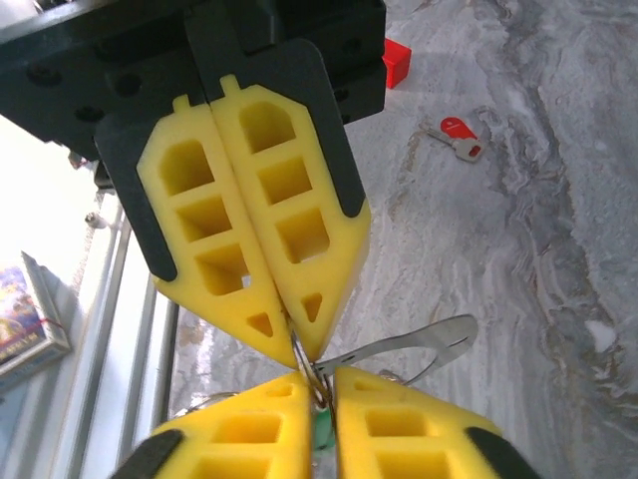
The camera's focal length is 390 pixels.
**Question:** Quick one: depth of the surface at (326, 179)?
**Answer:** Roughly 8.5 cm.

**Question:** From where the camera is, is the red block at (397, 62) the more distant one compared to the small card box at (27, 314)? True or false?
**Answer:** true

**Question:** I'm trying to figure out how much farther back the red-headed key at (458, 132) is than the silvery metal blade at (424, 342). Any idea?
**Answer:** Roughly 9.1 cm farther from the camera.

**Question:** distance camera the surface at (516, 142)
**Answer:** It's 35.0 cm away.

